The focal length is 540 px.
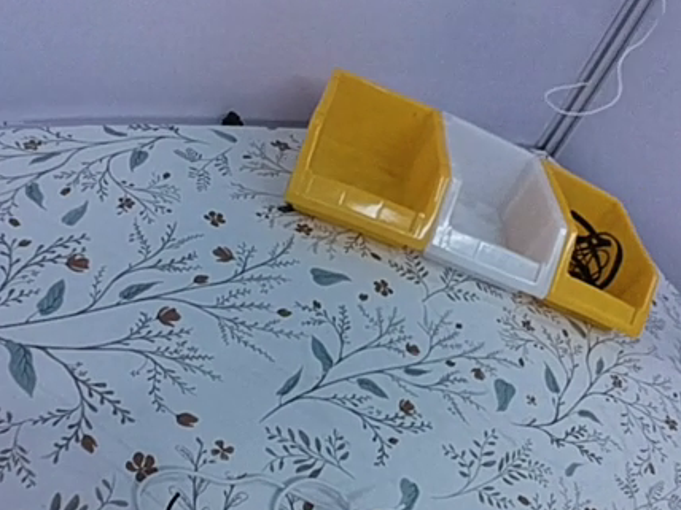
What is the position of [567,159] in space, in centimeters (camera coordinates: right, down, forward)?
(38.4, -16.7, 86.1)

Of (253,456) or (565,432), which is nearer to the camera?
(253,456)

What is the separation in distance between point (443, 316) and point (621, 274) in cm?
23.8

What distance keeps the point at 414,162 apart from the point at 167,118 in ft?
0.829

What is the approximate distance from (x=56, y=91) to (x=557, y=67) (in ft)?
2.231

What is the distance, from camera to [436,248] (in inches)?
17.20

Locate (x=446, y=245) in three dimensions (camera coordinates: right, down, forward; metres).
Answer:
(0.086, -0.008, 0.438)

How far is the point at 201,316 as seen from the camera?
1.115 ft

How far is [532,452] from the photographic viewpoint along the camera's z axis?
353mm

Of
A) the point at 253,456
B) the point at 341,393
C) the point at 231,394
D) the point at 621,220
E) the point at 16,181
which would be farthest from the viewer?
the point at 621,220

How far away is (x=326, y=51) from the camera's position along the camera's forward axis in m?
0.560

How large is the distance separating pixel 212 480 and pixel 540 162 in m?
0.459

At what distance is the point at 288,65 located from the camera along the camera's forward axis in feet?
1.813

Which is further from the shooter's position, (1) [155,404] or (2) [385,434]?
(2) [385,434]

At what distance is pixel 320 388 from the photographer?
33.2 centimetres

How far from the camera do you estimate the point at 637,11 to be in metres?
0.706

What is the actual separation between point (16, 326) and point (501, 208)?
486mm

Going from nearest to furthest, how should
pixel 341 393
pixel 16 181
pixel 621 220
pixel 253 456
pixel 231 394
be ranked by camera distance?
pixel 253 456 < pixel 231 394 < pixel 341 393 < pixel 16 181 < pixel 621 220

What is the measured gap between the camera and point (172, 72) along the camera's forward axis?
0.492 metres

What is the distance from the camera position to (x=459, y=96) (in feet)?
2.317

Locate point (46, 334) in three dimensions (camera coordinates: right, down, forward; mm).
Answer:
(-173, 44, 286)

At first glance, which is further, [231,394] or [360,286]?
[360,286]

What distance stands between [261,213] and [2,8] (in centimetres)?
28.8
